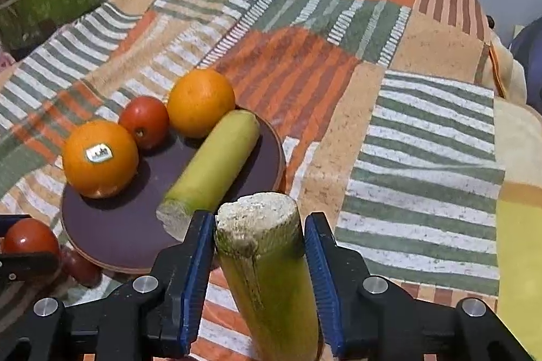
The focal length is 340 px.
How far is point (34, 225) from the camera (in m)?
0.198
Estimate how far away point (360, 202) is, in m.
0.233
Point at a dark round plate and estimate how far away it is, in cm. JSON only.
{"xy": [117, 232], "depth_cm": 23.5}
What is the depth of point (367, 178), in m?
0.235
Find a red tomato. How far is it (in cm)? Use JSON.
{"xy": [144, 118], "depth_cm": 28.3}
